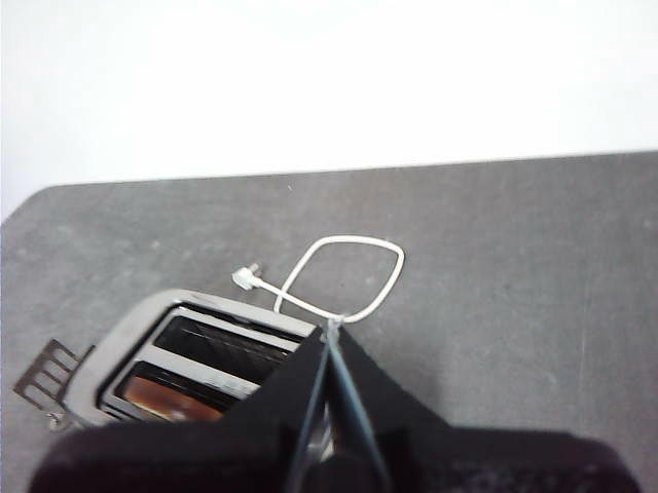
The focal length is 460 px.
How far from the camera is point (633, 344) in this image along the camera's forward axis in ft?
1.726

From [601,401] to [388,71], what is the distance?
54.6 centimetres

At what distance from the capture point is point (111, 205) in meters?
0.971

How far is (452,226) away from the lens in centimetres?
72.2

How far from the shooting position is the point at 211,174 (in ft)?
3.200

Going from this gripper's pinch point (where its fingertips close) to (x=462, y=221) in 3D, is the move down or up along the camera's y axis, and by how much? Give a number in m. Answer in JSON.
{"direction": "up", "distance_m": 0.063}

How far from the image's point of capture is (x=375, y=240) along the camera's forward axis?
0.731 meters

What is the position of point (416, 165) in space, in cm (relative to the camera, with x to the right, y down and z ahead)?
(14.7, -14.6, 85.4)

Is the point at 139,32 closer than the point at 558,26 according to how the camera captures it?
No

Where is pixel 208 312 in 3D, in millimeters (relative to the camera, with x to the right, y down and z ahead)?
(-124, 65, 447)

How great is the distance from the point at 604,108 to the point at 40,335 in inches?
37.34

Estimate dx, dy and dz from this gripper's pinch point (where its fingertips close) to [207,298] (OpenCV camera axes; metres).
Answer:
(-0.128, 0.027, 0.323)

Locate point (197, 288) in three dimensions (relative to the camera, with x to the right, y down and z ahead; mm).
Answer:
(-223, 69, 742)

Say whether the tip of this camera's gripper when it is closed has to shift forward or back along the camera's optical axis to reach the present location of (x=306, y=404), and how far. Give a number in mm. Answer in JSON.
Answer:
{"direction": "back", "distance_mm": 48}

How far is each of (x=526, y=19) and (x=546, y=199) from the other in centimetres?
26.2

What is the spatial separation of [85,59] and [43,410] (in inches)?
23.72

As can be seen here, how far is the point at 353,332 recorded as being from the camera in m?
0.619

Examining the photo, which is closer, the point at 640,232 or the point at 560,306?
the point at 560,306

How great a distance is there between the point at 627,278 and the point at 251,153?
668mm

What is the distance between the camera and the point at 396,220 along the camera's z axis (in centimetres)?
75.9

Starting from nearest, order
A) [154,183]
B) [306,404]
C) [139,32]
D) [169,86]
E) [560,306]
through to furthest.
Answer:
[306,404], [560,306], [139,32], [169,86], [154,183]

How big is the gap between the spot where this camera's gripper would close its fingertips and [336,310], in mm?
522

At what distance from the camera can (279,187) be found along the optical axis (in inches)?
35.30

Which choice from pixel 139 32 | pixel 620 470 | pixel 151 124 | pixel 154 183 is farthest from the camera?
pixel 154 183

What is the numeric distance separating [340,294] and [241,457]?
62.0cm

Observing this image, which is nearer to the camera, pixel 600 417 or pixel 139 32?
pixel 600 417

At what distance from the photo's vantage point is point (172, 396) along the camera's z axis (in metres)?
0.374
